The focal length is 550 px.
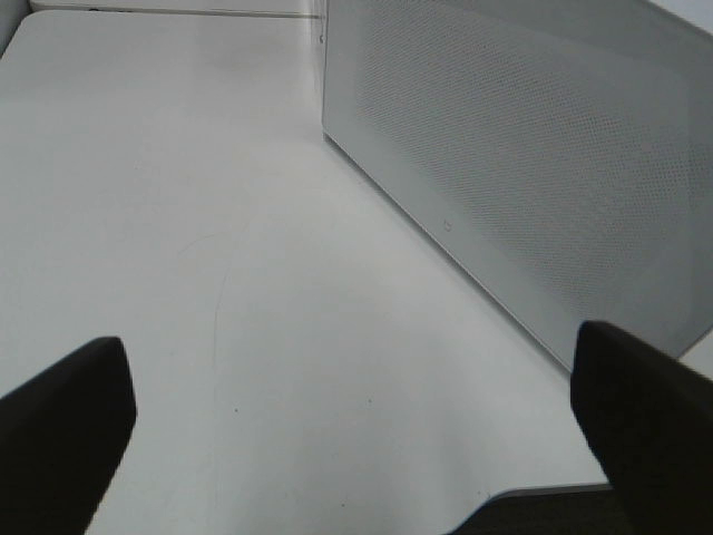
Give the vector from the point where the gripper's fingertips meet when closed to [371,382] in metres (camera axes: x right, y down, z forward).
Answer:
(0.012, 0.065, 0.261)

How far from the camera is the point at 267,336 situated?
399mm

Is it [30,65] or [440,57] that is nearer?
[440,57]

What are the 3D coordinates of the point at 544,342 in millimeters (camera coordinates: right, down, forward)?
(139, 73, 406)

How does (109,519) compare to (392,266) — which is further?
(392,266)

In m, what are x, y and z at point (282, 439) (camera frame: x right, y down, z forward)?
(-0.046, 0.125, 0.352)

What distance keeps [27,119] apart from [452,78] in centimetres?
41.6

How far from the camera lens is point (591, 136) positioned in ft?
0.971

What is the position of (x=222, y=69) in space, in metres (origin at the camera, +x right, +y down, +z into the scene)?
(-0.146, -0.192, 0.612)

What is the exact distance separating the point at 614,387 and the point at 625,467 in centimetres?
1.5

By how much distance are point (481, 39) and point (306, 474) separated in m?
0.283

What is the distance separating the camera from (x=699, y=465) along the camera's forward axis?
83 millimetres

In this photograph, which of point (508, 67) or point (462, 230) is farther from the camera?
point (462, 230)

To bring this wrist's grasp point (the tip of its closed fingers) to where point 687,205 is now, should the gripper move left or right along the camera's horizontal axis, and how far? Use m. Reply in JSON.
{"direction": "right", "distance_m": 0.161}

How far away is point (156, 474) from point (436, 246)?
26.8 centimetres

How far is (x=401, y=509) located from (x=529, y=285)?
170 mm

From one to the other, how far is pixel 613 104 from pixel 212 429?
299mm

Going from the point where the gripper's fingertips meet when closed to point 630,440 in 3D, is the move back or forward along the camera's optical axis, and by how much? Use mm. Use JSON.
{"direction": "back", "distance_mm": 19}

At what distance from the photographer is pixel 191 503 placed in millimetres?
324

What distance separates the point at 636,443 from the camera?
0.328 ft

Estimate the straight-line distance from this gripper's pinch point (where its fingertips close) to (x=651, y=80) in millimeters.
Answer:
221

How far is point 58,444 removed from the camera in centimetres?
9.4

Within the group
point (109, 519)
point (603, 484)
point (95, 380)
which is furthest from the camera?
point (603, 484)

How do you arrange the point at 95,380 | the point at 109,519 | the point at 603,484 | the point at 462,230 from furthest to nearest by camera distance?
the point at 462,230
the point at 603,484
the point at 109,519
the point at 95,380

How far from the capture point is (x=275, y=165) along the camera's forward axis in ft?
1.698

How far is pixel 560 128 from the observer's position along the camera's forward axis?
30.9 cm

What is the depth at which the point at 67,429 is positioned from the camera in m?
0.096
